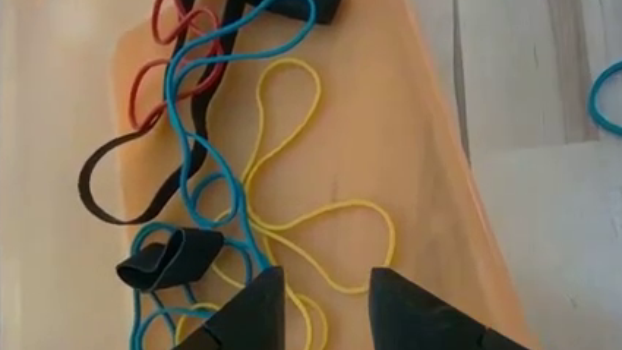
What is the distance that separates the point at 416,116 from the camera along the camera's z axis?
0.661 feet

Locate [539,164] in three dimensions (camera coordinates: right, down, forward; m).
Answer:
(0.084, -0.003, 0.179)

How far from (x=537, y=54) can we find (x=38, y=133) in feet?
0.945

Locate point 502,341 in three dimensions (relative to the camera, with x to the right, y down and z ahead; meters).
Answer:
(0.028, 0.025, 0.071)

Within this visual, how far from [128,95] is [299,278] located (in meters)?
0.153

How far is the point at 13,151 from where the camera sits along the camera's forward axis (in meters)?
0.308

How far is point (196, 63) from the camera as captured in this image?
0.226 metres

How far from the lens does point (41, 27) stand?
327 mm

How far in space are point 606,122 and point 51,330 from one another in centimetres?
28.4

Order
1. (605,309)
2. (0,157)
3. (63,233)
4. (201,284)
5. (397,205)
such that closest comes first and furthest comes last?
(605,309)
(397,205)
(201,284)
(63,233)
(0,157)

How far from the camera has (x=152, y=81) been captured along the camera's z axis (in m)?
0.262

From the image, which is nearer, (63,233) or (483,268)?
(483,268)

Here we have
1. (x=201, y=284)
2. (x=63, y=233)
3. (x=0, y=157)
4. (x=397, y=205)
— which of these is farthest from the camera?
(x=0, y=157)

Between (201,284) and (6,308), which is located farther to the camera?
(6,308)

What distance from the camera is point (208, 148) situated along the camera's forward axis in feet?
0.718

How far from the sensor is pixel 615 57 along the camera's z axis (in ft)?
0.586

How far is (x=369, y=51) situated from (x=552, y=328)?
13.3cm

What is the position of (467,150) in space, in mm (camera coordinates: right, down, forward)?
(61, -9, 191)

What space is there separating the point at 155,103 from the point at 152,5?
6.7 centimetres

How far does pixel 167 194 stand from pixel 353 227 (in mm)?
92

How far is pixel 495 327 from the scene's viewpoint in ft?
0.556

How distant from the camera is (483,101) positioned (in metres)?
0.193

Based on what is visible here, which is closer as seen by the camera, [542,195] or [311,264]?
[542,195]
